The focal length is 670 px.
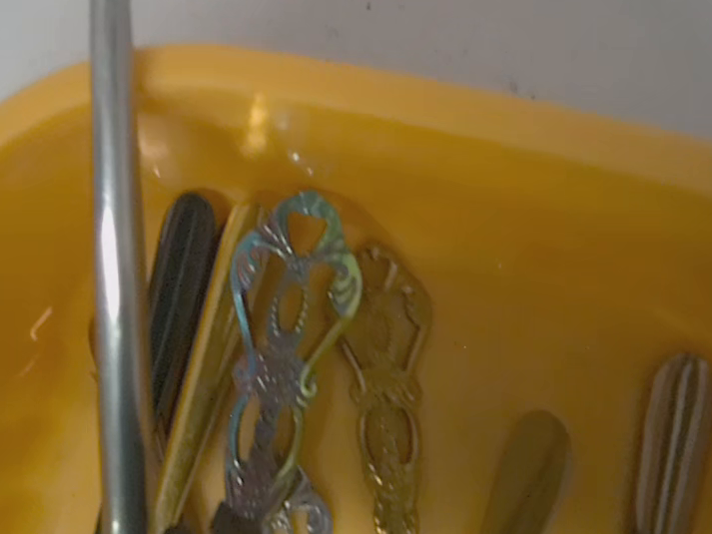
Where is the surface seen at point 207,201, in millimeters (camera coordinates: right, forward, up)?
(-28, 125, 11)

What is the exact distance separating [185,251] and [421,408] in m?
0.059

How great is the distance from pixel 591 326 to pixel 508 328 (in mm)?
15

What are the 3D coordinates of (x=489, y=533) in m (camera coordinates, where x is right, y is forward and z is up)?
(0.024, 0.158, -0.049)

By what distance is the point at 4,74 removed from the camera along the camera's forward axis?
0.152 metres

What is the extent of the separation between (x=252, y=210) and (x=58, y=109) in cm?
4.6

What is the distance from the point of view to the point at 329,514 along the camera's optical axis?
14.9 centimetres

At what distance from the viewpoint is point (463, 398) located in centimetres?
15.6

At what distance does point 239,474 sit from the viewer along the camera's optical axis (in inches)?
5.36

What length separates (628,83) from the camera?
0.163 meters

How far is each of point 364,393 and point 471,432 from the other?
2.4cm

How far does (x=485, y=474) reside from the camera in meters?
0.158

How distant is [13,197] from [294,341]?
58 mm

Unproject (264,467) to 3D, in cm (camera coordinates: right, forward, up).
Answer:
(-1.9, 13.7, -3.6)

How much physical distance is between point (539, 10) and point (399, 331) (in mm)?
75

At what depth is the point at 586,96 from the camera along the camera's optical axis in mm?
162

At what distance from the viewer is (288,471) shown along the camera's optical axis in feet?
0.454

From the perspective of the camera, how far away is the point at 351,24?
0.159 m
